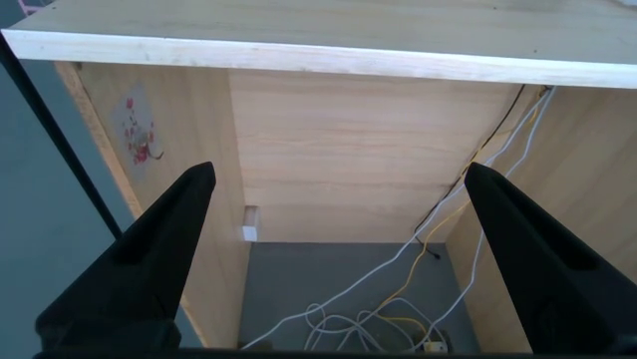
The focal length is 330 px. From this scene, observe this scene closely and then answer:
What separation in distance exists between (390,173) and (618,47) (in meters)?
0.709

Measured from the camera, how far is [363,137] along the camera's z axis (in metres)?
0.857

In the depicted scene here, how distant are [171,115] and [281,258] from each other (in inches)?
30.73

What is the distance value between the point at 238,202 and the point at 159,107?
20.71 inches

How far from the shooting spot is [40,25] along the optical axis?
228mm

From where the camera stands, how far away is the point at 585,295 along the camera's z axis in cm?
7.4

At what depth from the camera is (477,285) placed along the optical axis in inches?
40.04

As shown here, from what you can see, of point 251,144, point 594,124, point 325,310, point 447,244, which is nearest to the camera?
point 594,124

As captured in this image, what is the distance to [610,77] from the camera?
0.257 meters

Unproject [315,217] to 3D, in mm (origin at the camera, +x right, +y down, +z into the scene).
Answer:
(-11, 128, 1080)

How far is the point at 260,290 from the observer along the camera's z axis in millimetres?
1044

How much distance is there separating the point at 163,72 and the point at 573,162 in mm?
787

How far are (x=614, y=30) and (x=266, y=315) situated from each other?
3.263 feet

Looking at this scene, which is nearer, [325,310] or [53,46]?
[53,46]

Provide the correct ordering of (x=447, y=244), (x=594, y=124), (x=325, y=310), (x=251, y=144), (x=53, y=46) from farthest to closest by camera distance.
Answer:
(x=447, y=244) → (x=325, y=310) → (x=251, y=144) → (x=594, y=124) → (x=53, y=46)

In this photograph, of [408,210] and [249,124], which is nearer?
[249,124]

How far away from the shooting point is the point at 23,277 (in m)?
1.093

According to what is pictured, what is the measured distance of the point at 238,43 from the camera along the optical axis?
0.227 meters

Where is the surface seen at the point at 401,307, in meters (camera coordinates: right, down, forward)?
(0.266, 0.415, 1.052)

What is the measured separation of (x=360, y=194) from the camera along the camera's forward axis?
1017mm

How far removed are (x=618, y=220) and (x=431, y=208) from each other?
20.31 inches

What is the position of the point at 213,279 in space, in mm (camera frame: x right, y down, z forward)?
(-208, 200, 647)

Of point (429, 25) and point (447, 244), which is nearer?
point (429, 25)
